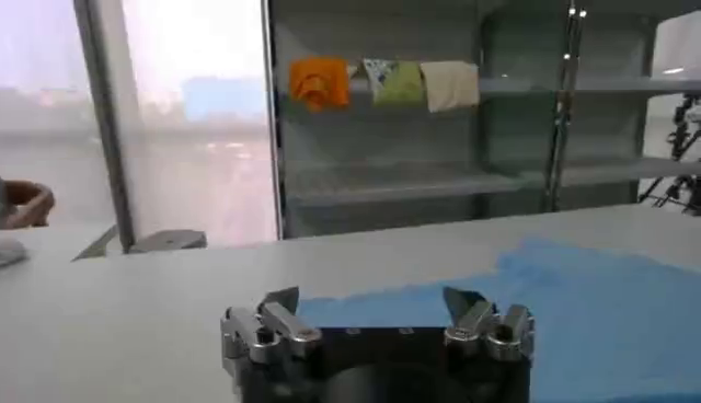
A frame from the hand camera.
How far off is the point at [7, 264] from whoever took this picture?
approximately 0.57m
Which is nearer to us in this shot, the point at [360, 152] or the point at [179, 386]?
the point at [179, 386]
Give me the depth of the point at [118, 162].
approximately 1.57m
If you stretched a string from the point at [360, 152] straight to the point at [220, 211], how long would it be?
approximately 0.71m
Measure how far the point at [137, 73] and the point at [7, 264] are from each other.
approximately 1.18m
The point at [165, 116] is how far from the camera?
approximately 1.56m
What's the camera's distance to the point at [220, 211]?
approximately 1.69m
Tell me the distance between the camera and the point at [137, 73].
approximately 1.50m
